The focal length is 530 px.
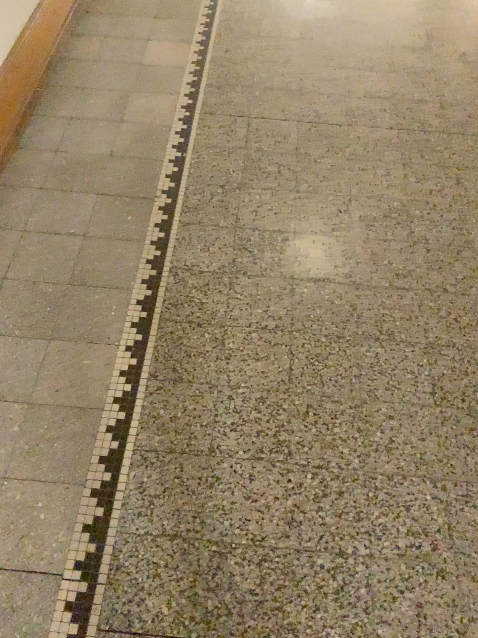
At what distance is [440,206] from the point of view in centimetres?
190

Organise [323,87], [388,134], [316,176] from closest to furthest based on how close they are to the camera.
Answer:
[316,176] → [388,134] → [323,87]

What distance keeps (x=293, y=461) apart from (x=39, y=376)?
74 centimetres

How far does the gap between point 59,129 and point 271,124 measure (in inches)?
33.1

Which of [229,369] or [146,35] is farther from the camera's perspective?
[146,35]

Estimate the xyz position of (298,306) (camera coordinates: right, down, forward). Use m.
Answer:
(0.19, -0.02, 1.64)

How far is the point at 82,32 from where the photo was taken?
2.45 meters

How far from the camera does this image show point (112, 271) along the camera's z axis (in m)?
1.69

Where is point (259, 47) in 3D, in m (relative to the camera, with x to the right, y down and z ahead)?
(0.10, -1.23, 2.45)

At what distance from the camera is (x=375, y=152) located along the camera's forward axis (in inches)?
81.3

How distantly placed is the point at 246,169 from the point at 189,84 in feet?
1.91

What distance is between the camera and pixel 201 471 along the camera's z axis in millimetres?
1338

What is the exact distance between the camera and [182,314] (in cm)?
161

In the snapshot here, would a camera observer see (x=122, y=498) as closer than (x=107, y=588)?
No

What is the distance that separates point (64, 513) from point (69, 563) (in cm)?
11

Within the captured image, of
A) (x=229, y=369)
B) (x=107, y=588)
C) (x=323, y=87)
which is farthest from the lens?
(x=323, y=87)

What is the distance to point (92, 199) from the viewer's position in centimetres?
186

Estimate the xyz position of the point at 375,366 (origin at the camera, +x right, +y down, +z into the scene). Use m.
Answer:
(0.40, 0.16, 1.52)

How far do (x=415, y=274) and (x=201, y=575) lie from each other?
1.11 meters

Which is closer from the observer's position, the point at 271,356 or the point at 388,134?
the point at 271,356

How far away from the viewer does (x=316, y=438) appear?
140cm

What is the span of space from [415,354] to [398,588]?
0.63 metres

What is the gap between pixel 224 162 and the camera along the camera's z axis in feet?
6.57
